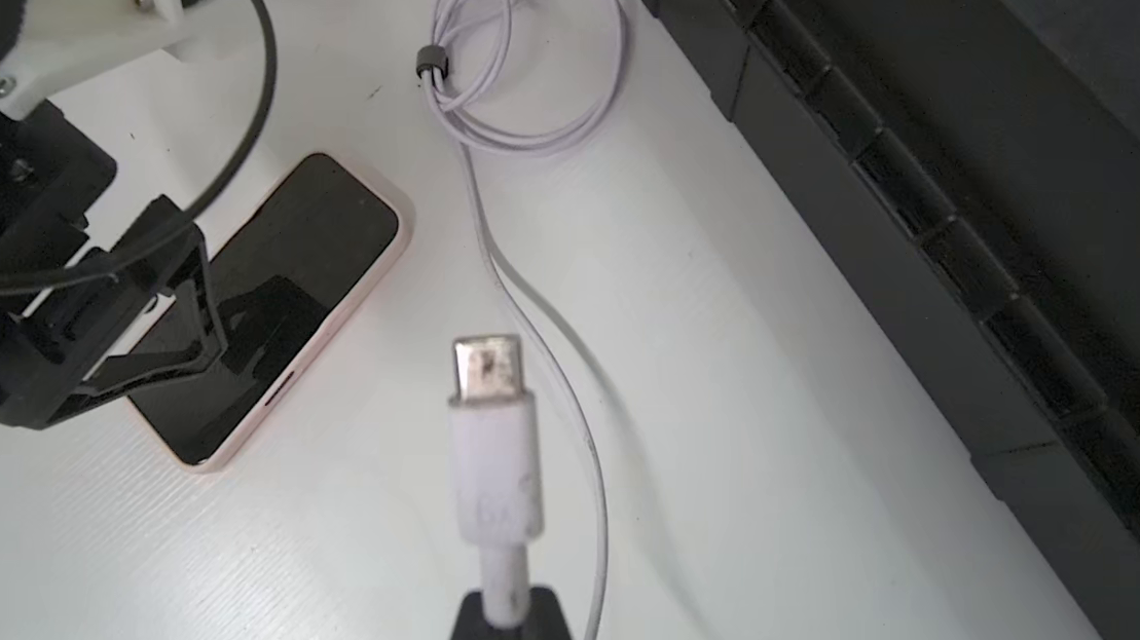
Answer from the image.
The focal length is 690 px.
Camera-wise, the connector @ <493, 414> or the phone, which is closer? Answer: the connector
